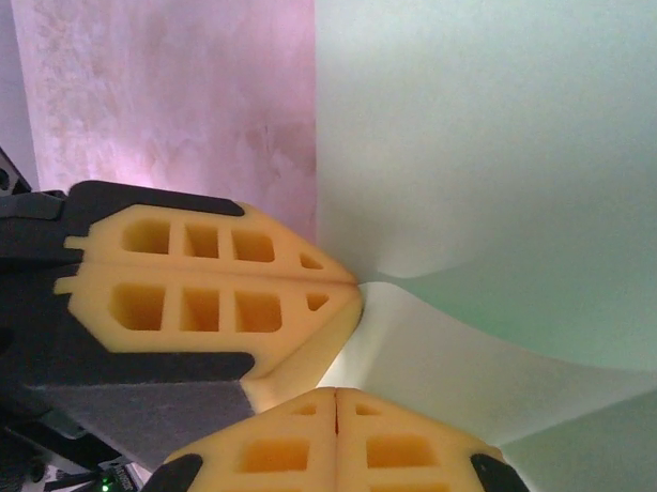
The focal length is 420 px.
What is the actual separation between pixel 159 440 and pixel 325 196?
2.82 inches

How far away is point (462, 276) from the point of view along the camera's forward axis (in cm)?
8.9

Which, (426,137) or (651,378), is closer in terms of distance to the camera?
(651,378)

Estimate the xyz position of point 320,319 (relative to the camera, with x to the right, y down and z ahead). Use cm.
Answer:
(-0.2, 1.6, 9.5)

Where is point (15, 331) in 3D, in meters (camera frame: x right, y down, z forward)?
(-0.057, 0.016, 0.076)

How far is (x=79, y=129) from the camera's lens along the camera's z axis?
31.1 centimetres

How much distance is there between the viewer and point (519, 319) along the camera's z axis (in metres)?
0.08

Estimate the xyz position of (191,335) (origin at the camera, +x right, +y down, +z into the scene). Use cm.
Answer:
(-2.7, 1.7, 8.2)

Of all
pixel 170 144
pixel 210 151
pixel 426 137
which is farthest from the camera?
pixel 170 144

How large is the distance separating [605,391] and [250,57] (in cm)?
12.8

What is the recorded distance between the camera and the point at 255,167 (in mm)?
142

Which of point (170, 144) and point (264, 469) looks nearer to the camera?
point (264, 469)

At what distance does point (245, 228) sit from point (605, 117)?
0.08 meters

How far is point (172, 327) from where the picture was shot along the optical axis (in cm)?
8.1

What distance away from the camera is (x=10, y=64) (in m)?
0.50

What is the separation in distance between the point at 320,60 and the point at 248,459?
9.5 cm

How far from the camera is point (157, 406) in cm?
7.9

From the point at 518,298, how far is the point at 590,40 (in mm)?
45

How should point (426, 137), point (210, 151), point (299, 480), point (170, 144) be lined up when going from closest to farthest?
point (299, 480), point (426, 137), point (210, 151), point (170, 144)

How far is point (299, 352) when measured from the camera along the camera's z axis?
0.09 m

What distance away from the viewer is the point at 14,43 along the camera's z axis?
495 mm

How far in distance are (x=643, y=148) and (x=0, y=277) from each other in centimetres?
11.7

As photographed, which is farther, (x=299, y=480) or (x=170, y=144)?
(x=170, y=144)
